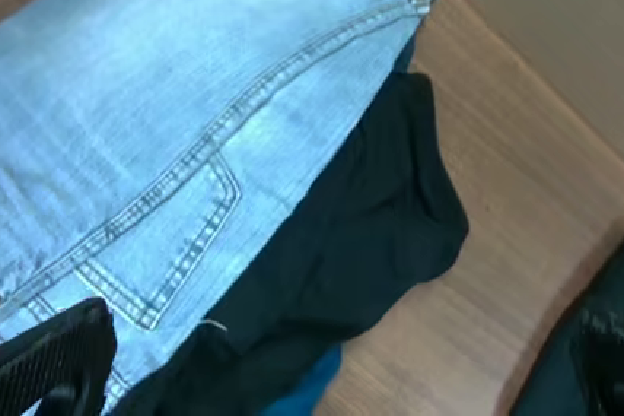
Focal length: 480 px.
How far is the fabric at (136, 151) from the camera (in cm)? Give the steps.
True size ~ 24.0 cm
Endpoints: (8, 19), (247, 265)
Apparent size = sqrt((247 - 8)**2 + (265 - 19)**2) = 343 px
Depth = focal length * true size / apparent size = 480 * 24.0 / 343 = 33.6 cm
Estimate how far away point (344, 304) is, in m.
0.338
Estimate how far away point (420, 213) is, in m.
0.366
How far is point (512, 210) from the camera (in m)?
0.468
